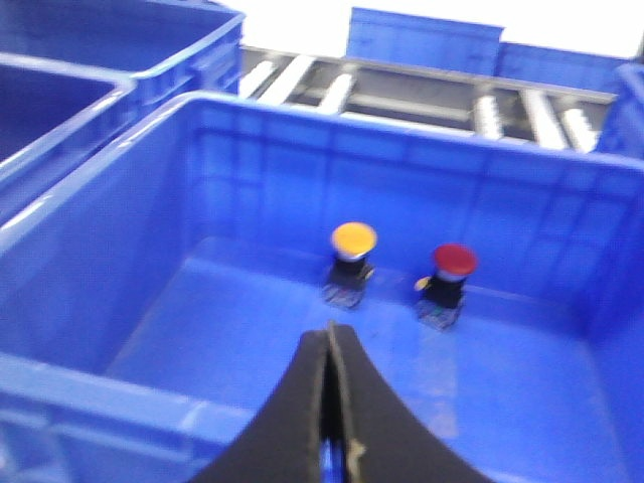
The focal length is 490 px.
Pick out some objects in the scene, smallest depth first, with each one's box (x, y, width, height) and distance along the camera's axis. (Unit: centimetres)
1. blue plastic bin: [0, 93, 644, 390]; 43.7 cm
2. blue plastic bin: [0, 52, 138, 172]; 48.2 cm
3. blue plastic bin: [0, 0, 244, 114]; 75.0 cm
4. blue plastic bin: [346, 8, 157, 67]; 116.0 cm
5. blue plastic bin: [494, 42, 135, 52]; 129.1 cm

